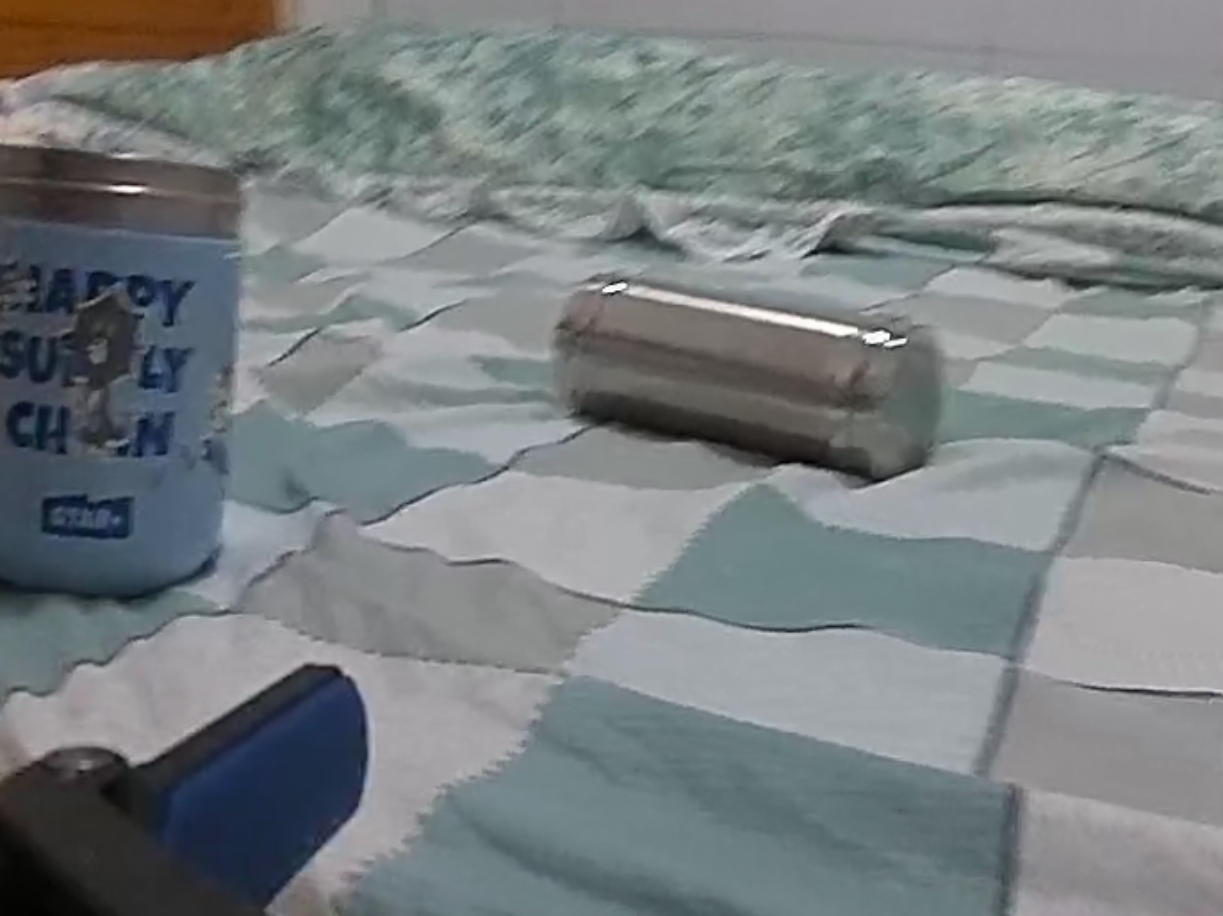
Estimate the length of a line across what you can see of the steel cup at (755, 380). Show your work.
Real size ~ 16.2 cm
Opposite edges: (552, 350), (940, 409)
Size in the image = sqrt((940 - 552)**2 + (409 - 350)**2) = 392 px
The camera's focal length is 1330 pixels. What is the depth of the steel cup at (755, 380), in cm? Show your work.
Depth = focal length * real size / size in the image = 1330 * 16.2 / 392 = 55.0 cm
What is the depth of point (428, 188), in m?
1.22
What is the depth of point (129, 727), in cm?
23.6
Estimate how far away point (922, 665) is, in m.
0.32
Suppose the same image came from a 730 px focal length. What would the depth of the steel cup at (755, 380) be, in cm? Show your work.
Depth = focal length * real size / size in the image = 730 * 16.2 / 392 = 30.2 cm
